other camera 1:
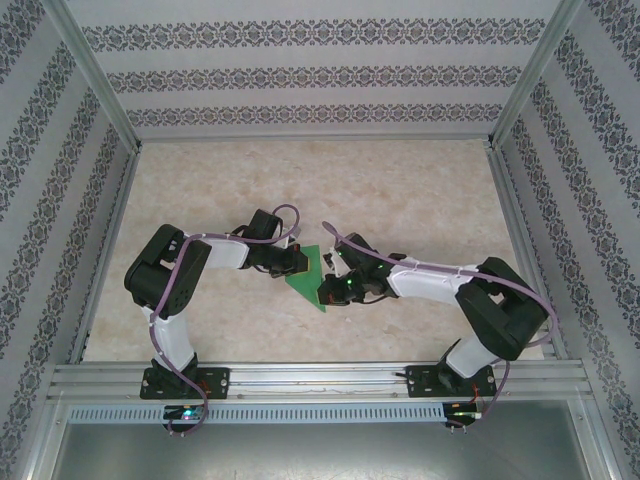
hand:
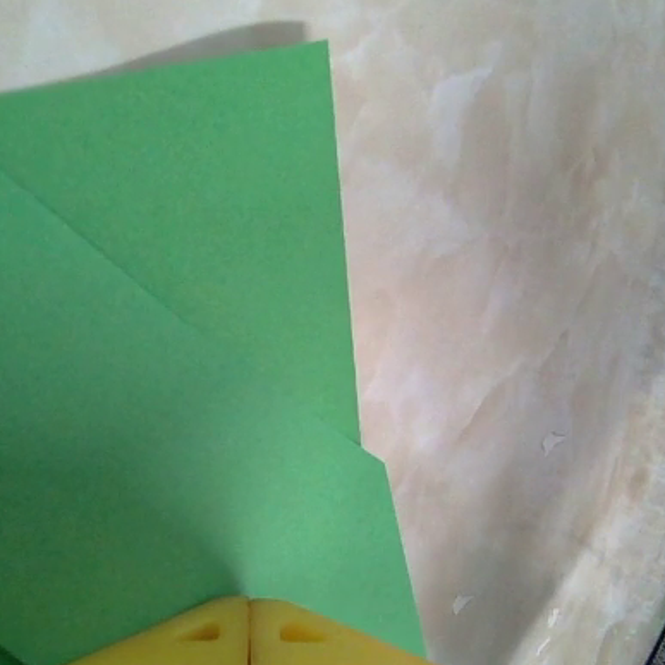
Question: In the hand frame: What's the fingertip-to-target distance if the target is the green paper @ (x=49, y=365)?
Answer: roughly 0.051 metres

